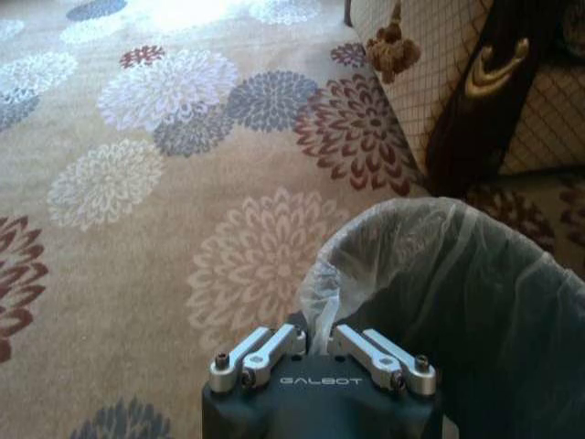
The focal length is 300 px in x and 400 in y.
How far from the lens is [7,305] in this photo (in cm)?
67.7

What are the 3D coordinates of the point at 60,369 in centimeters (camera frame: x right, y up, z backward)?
(-46.7, -22.2, -58.7)

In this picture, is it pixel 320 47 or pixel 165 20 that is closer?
pixel 320 47

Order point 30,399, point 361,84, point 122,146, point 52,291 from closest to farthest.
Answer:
point 30,399
point 52,291
point 122,146
point 361,84

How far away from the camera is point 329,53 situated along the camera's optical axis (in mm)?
1338

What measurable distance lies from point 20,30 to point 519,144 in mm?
2478

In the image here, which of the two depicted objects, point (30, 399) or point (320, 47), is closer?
point (30, 399)

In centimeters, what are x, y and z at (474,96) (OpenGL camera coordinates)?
(41.6, 21.5, -67.8)

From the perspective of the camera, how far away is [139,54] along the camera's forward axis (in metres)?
1.45

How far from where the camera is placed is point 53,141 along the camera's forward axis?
105.5cm

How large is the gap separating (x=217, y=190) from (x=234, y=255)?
205 millimetres

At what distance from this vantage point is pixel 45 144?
1047 mm

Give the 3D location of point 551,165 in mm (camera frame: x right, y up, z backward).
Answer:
(671, 109, -763)

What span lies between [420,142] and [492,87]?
0.615 feet

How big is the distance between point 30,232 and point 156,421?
0.61 meters

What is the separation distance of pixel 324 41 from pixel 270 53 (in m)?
0.27

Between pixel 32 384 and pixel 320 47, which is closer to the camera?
pixel 32 384

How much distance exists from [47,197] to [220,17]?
117.4 centimetres

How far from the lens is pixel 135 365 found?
583mm

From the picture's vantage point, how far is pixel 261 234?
2.495 ft

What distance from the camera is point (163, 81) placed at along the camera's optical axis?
1.28 m

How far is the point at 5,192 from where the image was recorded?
2.985 ft

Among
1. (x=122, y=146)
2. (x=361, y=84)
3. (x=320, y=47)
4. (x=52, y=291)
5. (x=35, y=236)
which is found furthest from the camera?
(x=320, y=47)
